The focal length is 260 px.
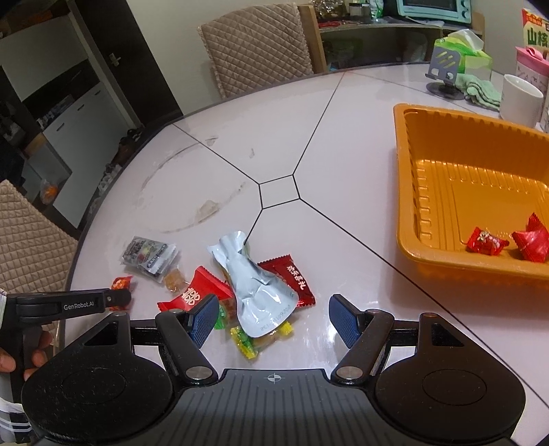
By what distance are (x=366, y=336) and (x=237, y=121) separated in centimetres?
46.7

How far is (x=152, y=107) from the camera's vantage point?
2.525 meters

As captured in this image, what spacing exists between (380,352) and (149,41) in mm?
1512

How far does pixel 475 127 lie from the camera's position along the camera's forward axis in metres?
0.214

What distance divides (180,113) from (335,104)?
8.865ft

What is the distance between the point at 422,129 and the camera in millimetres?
250

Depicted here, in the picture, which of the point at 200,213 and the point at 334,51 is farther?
the point at 334,51

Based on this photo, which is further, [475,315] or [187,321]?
[475,315]

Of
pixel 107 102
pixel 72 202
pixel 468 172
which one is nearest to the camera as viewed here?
pixel 468 172

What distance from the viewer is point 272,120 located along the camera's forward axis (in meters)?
0.419

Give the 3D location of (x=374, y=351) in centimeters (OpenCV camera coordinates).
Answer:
(2.9, 3.3, 6.6)

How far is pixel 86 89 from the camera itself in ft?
6.082

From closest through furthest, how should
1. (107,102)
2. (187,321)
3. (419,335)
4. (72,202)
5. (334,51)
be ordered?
(419,335) < (187,321) < (334,51) < (72,202) < (107,102)

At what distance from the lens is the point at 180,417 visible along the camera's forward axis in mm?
41

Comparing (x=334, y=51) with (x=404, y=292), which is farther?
(x=334, y=51)

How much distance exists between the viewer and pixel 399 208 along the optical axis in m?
0.168

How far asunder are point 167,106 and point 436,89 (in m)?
2.948

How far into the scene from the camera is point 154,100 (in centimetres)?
245.6

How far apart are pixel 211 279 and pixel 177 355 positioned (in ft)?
0.591

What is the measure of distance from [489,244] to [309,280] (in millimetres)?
176

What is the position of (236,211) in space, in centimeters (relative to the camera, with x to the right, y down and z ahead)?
(-4.5, -3.1, 30.6)

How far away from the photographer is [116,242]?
34.4cm

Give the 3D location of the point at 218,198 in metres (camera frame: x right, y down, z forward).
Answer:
(-0.074, -0.051, 0.331)
